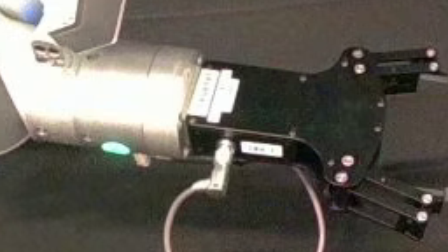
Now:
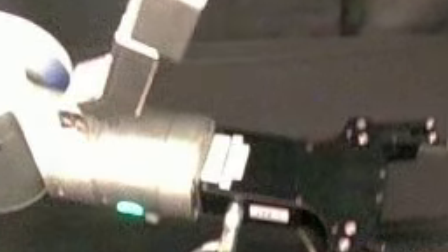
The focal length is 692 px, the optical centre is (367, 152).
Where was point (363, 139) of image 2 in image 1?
[359, 69]
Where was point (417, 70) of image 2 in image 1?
[420, 14]
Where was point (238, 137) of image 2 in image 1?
[228, 71]
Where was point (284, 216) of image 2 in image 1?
[278, 150]
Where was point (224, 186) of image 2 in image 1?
[213, 119]
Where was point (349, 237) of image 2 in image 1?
[346, 169]
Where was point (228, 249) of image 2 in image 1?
[219, 185]
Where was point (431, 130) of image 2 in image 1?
[432, 59]
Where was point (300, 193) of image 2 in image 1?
[293, 126]
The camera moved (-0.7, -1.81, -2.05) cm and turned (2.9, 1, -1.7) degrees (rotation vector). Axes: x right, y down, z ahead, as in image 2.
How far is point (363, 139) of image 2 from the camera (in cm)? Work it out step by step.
Same point in image 1: (359, 69)
Lens distortion: small
Without the rotation = (359, 69) rotated by (-2.9, -1, 1.7) degrees = (349, 104)
Shift in y = 104 − 139 = -35 px
Pixels from centre = 104 − 152 = -48 px
Depth = (focal length × move down − pixels from centre × move ahead) ÷ shift = (692 × (-1.81) − (-48) × (-2.05)) ÷ (-35) = (-1252.52 − 98.4) ÷ (-35) = -1350.92 ÷ (-35) = 38.6 cm
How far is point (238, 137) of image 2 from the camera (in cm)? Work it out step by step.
Same point in image 1: (228, 71)
Lens distortion: small
Without the rotation = (228, 71) rotated by (-2.9, -1, 1.7) degrees = (218, 102)
Shift in y = 102 − 137 = -35 px
Pixels from centre = 102 − 152 = -50 px
Depth = (focal length × move down − pixels from centre × move ahead) ÷ shift = (692 × (-1.81) − (-50) × (-2.05)) ÷ (-35) = (-1252.52 − 102.5) ÷ (-35) = -1355.02 ÷ (-35) = 38.7 cm
